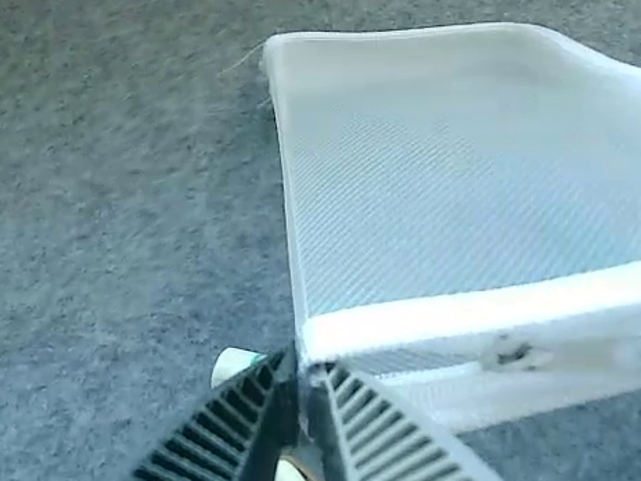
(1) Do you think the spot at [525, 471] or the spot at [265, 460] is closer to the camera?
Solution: spot at [265, 460]
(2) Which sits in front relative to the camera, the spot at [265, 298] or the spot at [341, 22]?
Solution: spot at [265, 298]
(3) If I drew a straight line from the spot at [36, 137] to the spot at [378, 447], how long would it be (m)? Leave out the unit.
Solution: 0.308
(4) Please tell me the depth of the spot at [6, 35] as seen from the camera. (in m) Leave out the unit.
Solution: 0.413
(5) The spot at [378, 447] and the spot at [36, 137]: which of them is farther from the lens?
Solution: spot at [36, 137]
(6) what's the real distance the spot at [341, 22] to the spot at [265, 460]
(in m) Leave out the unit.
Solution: 0.288
